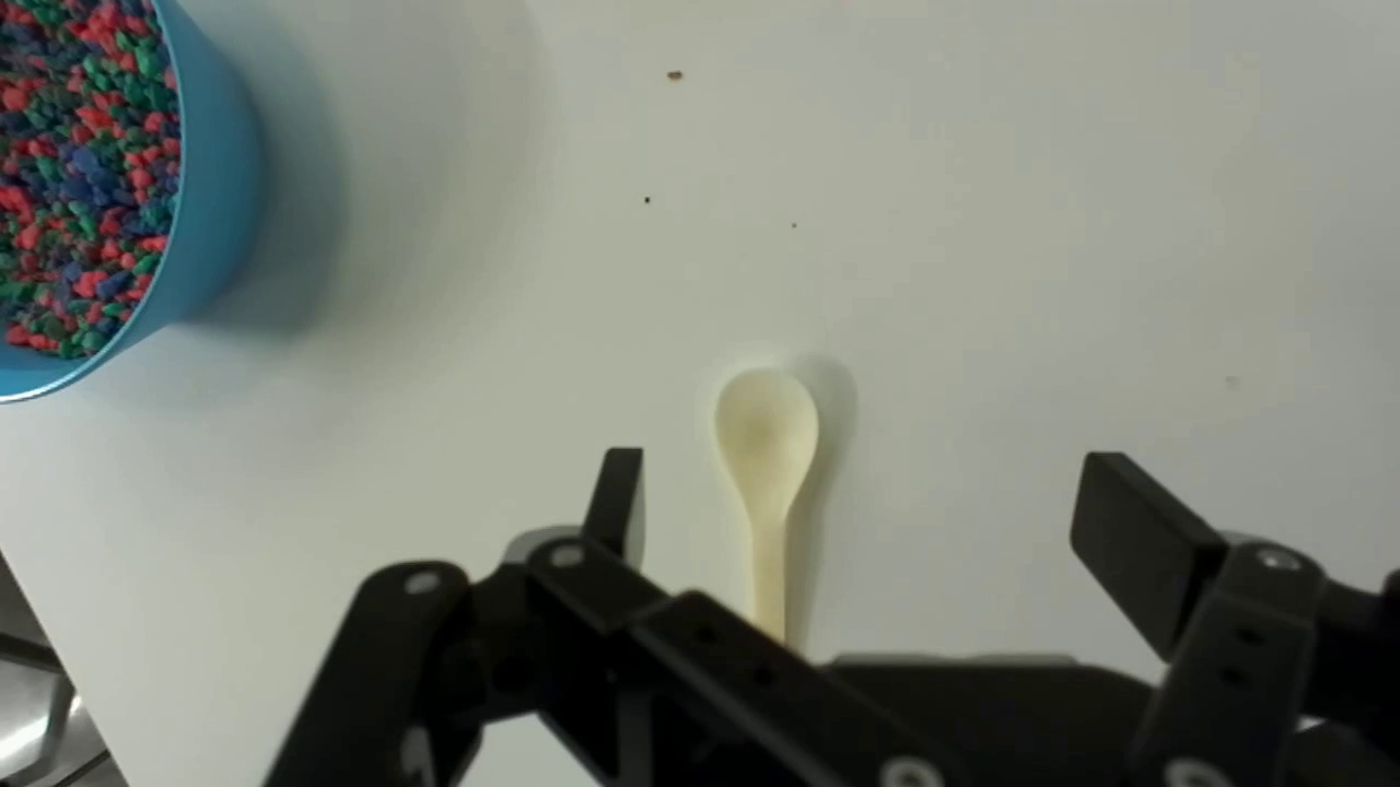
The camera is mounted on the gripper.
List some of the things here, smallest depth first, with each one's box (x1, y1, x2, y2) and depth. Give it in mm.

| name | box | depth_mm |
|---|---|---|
| blue bowl | [0, 0, 264, 403] | 273 |
| white spoon | [715, 369, 819, 642] | 274 |
| colorful gravel | [0, 0, 182, 359] | 286 |

